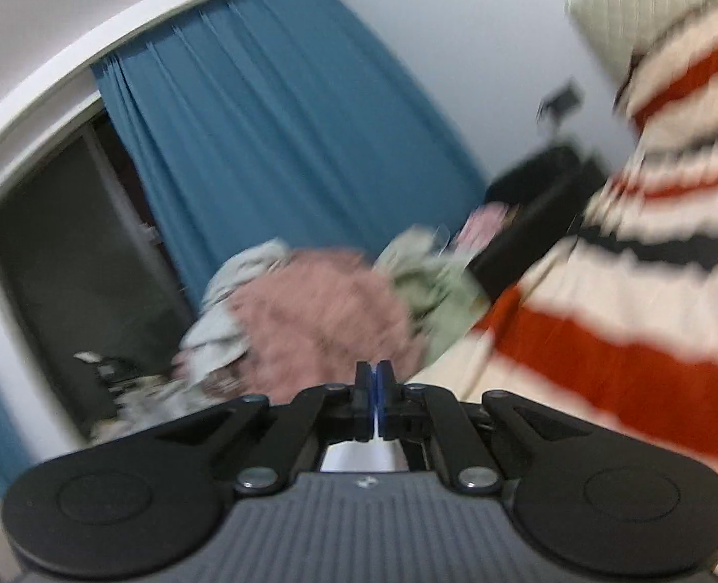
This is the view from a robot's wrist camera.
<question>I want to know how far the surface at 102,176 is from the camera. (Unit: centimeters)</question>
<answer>151.1 cm</answer>
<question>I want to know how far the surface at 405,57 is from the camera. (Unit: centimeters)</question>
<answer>161.6 cm</answer>
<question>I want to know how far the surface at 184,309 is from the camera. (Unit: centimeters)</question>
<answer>156.4 cm</answer>
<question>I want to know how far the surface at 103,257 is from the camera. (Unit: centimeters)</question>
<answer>149.6 cm</answer>
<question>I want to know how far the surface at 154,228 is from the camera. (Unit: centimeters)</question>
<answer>157.4 cm</answer>
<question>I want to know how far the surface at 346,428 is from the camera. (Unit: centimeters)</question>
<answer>9.3 cm</answer>
